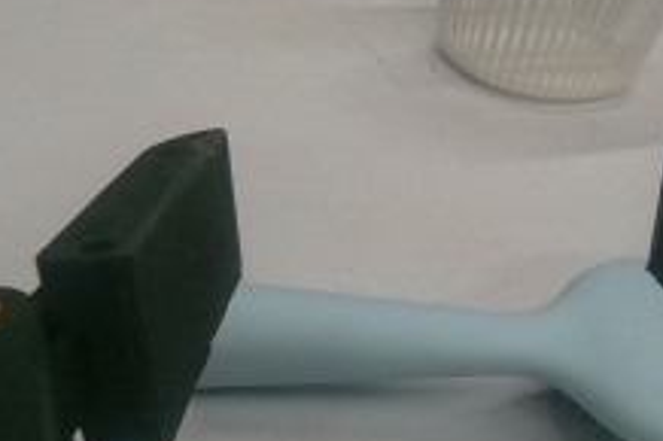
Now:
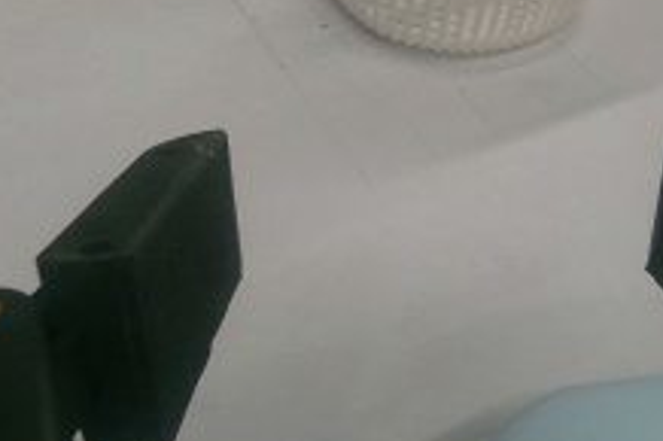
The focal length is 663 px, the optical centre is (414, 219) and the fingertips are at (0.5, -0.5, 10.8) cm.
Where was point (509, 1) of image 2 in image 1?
[576, 72]
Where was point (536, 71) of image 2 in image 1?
[597, 118]
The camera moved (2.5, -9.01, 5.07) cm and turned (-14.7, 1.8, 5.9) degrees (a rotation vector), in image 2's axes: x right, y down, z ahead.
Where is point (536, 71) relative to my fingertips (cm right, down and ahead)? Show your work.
Match in image 1: (597, 118)
Lens distortion: small
Corrected for the turn = (597, 118) rotated by (14.7, -1.8, -5.9) degrees = (567, -85)
Parallax in y = -85 - 71 = -156 px
Pixels from centre = -85 - 219 = -304 px
Depth = (focal length * move down - pixels from centre * move ahead) / parallax = (663 * (-9.01) - (-304) * 5.07) / (-156) = (-5973.63 - (-1541.28)) / (-156) = -4432.35 / (-156) = 28.4 cm
Right of the camera = (x - centre x) * depth / focal length = (536 - 414) * 28.4 / 663 = 5.2 cm
Down from the camera = (y - centre y) * depth / focal length = (71 - 219) * 28.4 / 663 = -6.3 cm
From the fingertips = (right, down, depth) - fingertips = (5.2, -6.3, 28.4) - (0.5, -0.5, 10.8) = (4.7, -5.8, 17.6) cm
Would closing now pinch that exact spot? no
